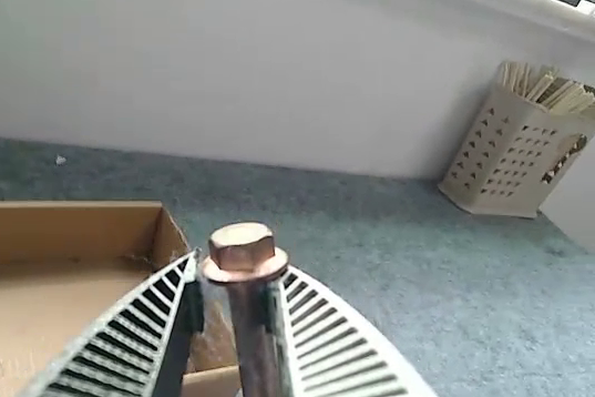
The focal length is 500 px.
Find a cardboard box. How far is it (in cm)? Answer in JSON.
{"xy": [20, 305], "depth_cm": 30.8}
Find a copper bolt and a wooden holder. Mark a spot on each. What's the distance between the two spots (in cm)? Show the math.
Copper bolt: at (246, 327), depth ≈ 12.1 cm
Wooden holder: at (523, 139), depth ≈ 61.3 cm
Offset in the image plane ≈ 35.9 cm
Depth offset = 61.3 - 12.1 = 49.2 cm
Straight-line distance = √(offset in the image plane² + depth offset²) = √(35.9² + 49.2²) = 60.9 cm
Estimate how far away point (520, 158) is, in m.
0.634
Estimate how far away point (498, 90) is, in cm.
60.6
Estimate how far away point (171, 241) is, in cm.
34.7
